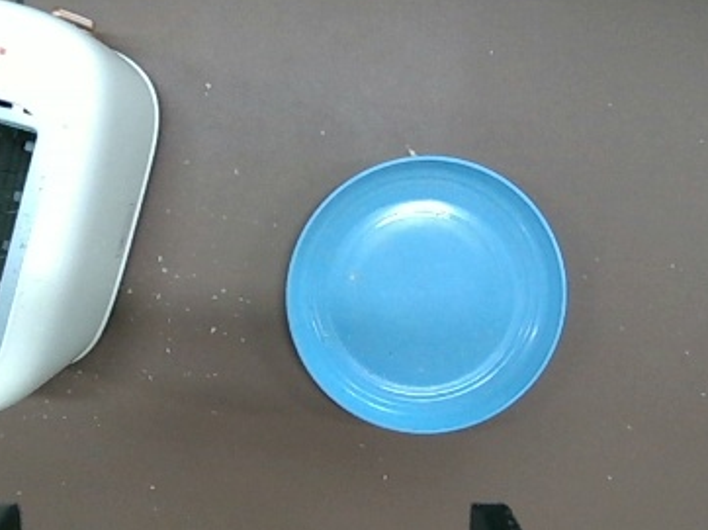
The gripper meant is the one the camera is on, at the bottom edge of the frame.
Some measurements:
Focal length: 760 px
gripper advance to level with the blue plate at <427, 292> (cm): 39
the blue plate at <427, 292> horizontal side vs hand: right
